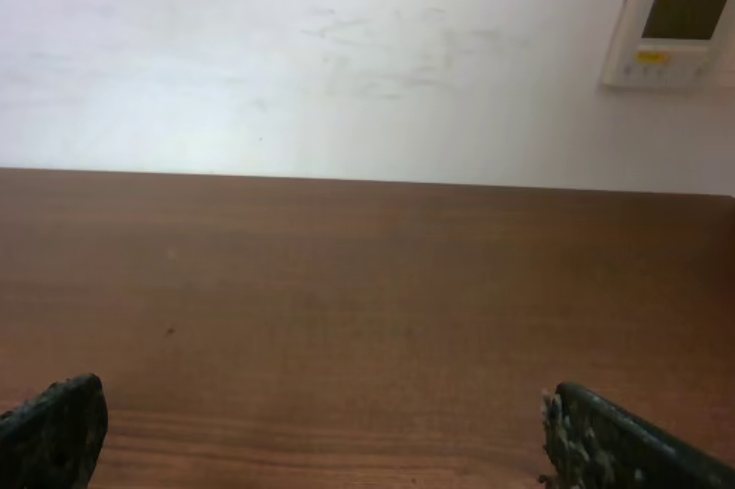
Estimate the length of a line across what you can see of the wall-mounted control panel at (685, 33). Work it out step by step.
Actual size ≈ 13.5 cm
Endpoints: (616, 33), (734, 33)
Apparent size = 734 − 616 = 118 px
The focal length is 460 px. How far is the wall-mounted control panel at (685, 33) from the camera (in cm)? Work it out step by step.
Distance from the camera = focal length × actual size / apparent size = 460 × 13.5 / 118 = 52.6 cm
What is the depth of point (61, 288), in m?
0.396
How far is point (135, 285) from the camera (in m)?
0.404
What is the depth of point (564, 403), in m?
0.089
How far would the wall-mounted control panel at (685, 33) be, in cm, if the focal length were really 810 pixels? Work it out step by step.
Distance from the camera = focal length × actual size / apparent size = 810 × 13.5 / 118 = 92.7 cm
